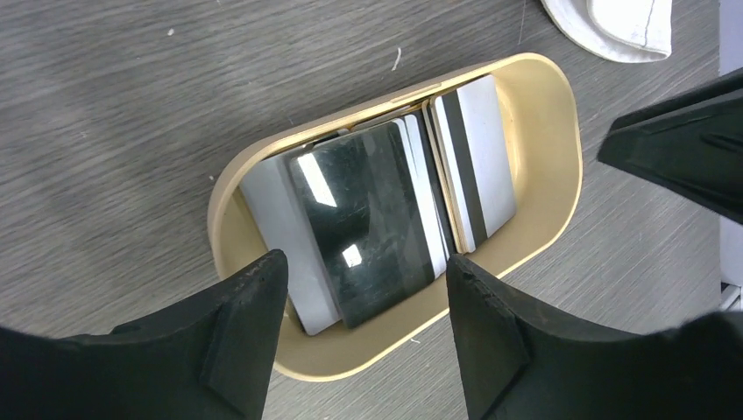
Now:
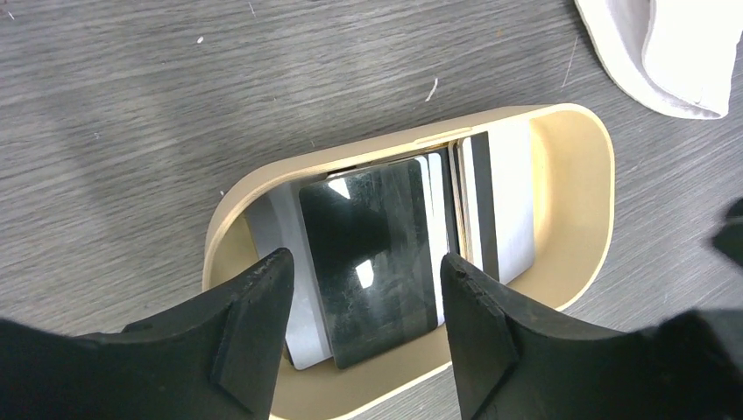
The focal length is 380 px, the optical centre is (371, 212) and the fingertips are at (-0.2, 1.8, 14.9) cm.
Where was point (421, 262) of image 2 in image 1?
[411, 219]
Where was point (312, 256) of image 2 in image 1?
[311, 227]
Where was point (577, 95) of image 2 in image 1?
[533, 51]
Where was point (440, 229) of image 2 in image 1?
[425, 186]
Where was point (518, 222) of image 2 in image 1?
[496, 174]
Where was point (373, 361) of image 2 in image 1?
[379, 318]
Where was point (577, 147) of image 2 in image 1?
[540, 95]
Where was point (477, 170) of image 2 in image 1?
[451, 127]
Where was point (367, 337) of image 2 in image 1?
[371, 295]
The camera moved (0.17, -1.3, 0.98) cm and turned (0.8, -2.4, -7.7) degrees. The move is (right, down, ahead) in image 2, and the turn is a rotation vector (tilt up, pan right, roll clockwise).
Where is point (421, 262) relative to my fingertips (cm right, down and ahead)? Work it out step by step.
In image 1: (411, 219)
Lens distortion: small
Corrected for the turn = (411, 219) rotated by (-0.8, 2.4, 7.7) degrees = (425, 231)
Shift in y = 231 - 262 = -31 px
Pixels from centre = 231 - 212 = 19 px
Depth = (focal length * move down - pixels from centre * move ahead) / shift = (380 * (-1.3) - 19 * 0.98) / (-31) = (-494 - 18.62) / (-31) = -512.62 / (-31) = 16.5 cm
Right of the camera = (x - centre x) * depth / focal length = (421 - 371) * 16.5 / 380 = 2.2 cm
Down from the camera = (y - centre y) * depth / focal length = (262 - 212) * 16.5 / 380 = 2.2 cm
From the fingertips = (right, down, depth) - fingertips = (2.2, 2.2, 16.5) - (-0.2, 1.8, 14.9) = (2.4, 0.4, 1.6) cm
Would the fingertips close on that exact spot? maybe
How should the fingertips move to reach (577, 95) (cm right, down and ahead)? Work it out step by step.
In image 1: (533, 51)
Lens distortion: small
Corrected for the turn = (533, 51) rotated by (-0.8, 2.4, 7.7) degrees = (571, 79)
Shift in y = 79 - 95 = -16 px
Pixels from centre = 79 - 212 = -133 px
Depth = (focal length * move down - pixels from centre * move ahead) / shift = (380 * (-1.3) - (-133) * 0.98) / (-16) = (-494 - (-130.34)) / (-16) = -363.66 / (-16) = 22.7 cm
Right of the camera ≈ 12.4 cm
Down from the camera ≈ -7.1 cm
From the fingertips = (right, down, depth) - fingertips = (12.4, -7.1, 22.7) - (-0.2, 1.8, 14.9) = (12.6, -8.9, 7.8) cm
Would the fingertips close on that exact spot? no
